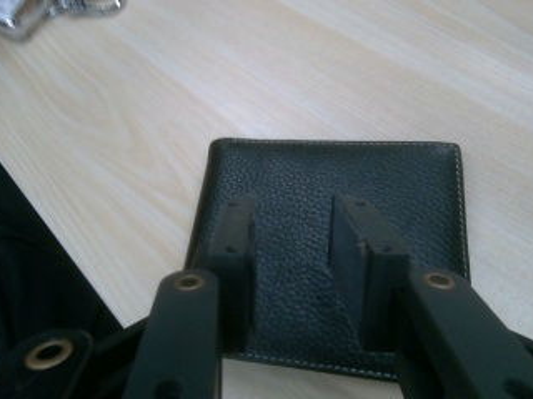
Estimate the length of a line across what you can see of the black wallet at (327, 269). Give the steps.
Real size ≈ 9.6 cm
Endpoints: (326, 372), (330, 142)
Size in pixels = √((330 - 326)² + (372 - 142)²) = 230 px
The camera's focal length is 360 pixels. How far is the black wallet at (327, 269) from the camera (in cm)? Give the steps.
Depth = focal length × real size / size in pixels = 360 × 9.6 / 230 = 15.0 cm
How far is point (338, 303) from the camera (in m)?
0.138
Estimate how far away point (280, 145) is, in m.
0.172
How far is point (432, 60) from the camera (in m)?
0.185
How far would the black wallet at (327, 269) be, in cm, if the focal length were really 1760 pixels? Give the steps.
Depth = focal length × real size / size in pixels = 1760 × 9.6 / 230 = 73.5 cm
